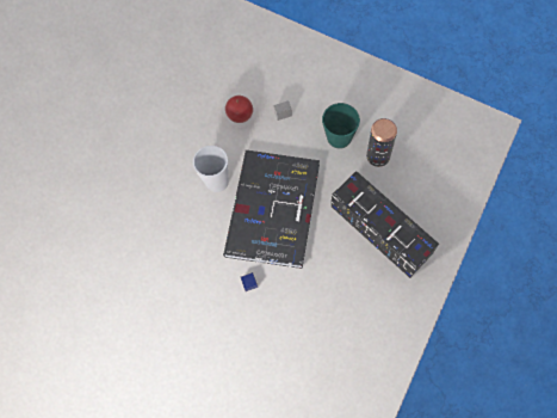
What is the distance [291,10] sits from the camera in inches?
97.48

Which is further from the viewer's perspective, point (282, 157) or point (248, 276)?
point (282, 157)

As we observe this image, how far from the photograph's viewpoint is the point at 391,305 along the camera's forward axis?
51.47 inches

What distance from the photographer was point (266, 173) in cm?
139.6

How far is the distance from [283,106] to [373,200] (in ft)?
0.99

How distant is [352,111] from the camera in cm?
138.1

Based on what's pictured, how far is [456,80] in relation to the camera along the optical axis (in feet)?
7.68

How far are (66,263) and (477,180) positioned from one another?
87.9cm

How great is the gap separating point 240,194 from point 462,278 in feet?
3.32

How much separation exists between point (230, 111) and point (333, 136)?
0.764 ft

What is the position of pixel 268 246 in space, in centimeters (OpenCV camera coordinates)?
(-1.9, 7.7, 134.1)

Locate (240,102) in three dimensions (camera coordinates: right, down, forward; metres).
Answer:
(-0.082, -0.231, 1.419)

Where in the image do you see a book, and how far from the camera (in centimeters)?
(272, 209), 136.8 centimeters

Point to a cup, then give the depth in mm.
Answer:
[210, 166], 1395 mm

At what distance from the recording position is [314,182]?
4.543 feet

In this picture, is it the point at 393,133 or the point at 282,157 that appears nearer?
the point at 393,133

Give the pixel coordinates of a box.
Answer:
(383, 223)

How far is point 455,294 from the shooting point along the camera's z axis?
2.07 meters

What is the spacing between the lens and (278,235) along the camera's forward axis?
4.421 feet
